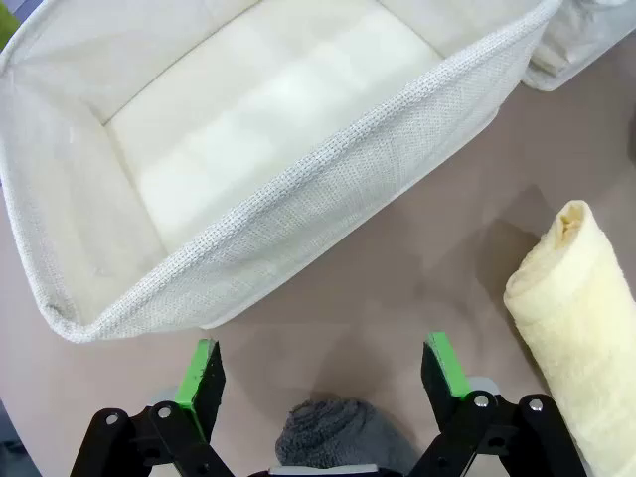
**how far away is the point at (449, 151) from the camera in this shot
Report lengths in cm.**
About 22.1cm

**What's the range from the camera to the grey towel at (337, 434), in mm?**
About 170mm

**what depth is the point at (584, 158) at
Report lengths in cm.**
About 22.5cm

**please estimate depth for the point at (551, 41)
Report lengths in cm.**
About 18.2cm

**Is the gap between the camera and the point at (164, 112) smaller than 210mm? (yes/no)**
No

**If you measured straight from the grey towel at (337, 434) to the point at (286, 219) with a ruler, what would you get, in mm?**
About 117mm

